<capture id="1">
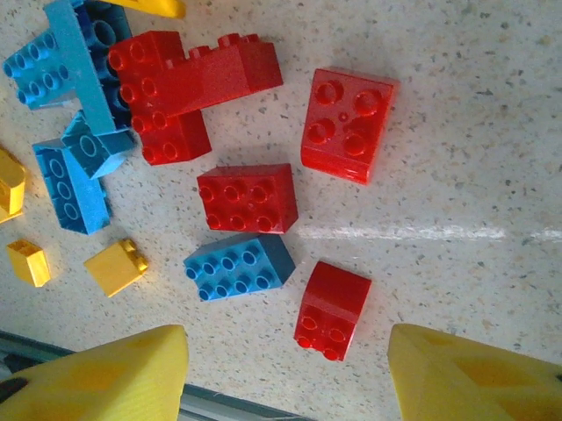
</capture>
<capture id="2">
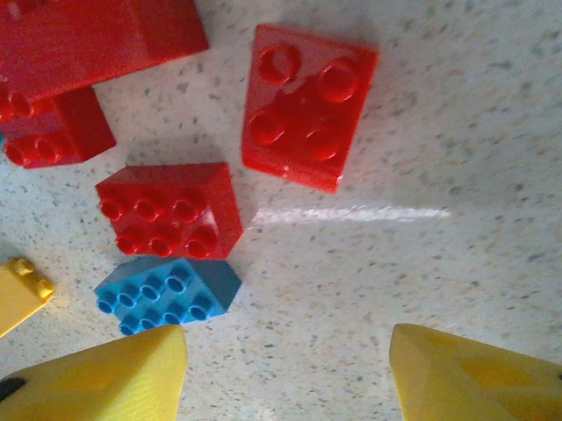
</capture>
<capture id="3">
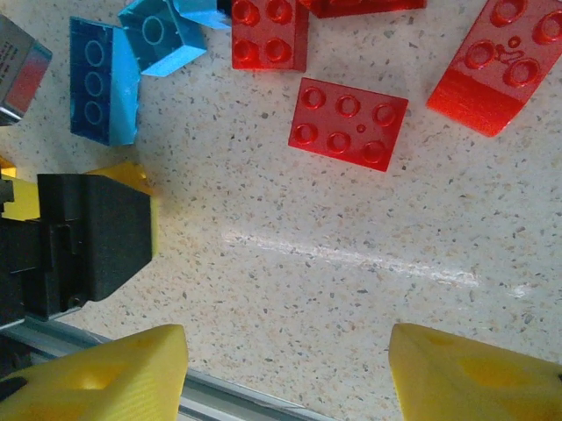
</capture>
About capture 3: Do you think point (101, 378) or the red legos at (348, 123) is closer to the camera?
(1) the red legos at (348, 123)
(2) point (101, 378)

2

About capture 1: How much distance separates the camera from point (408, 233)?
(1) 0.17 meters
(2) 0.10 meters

1

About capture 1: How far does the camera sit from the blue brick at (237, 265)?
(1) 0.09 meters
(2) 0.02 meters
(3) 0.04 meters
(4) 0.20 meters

4

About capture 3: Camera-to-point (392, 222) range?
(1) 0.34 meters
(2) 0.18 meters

2

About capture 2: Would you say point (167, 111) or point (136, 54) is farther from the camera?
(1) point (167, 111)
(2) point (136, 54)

1

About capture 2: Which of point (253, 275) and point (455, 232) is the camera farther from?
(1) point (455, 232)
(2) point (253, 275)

2

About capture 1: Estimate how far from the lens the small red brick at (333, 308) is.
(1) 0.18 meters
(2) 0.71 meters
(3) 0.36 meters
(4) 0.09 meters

1

